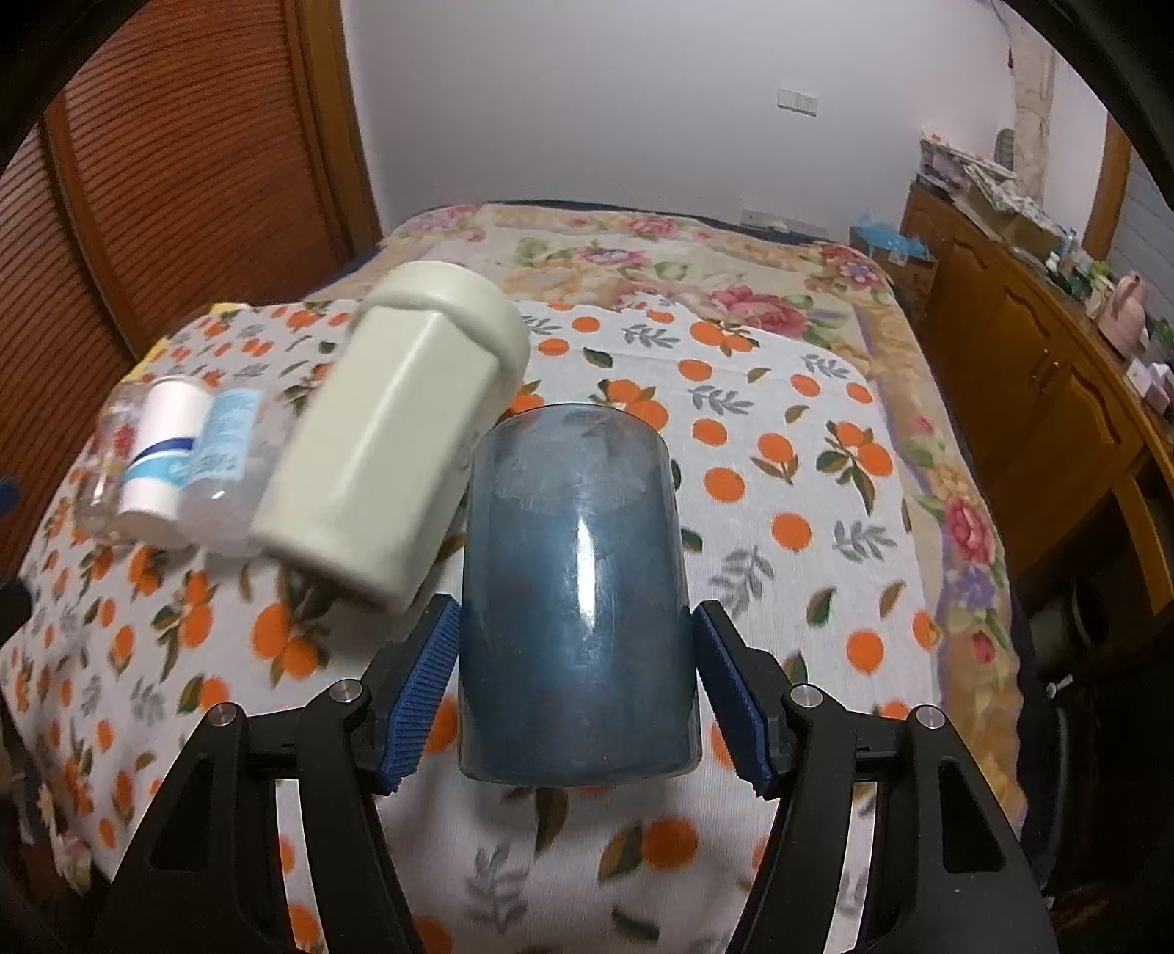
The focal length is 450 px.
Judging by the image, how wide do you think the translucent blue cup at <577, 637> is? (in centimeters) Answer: 5.8 cm.
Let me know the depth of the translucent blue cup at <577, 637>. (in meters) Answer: 0.097 m.
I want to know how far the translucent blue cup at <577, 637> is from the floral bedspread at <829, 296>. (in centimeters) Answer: 105.1 cm.
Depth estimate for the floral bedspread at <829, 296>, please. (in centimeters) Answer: 84.3 cm.
